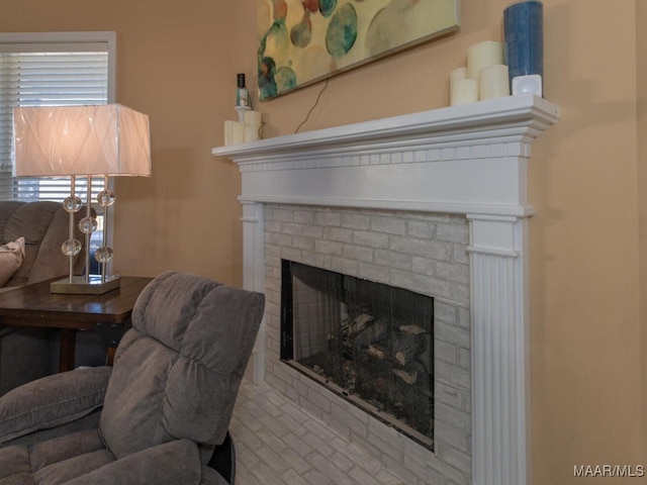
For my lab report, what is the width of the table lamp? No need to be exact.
0.5 metres
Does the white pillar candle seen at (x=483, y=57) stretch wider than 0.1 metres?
No
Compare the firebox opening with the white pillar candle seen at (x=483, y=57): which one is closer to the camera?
The white pillar candle
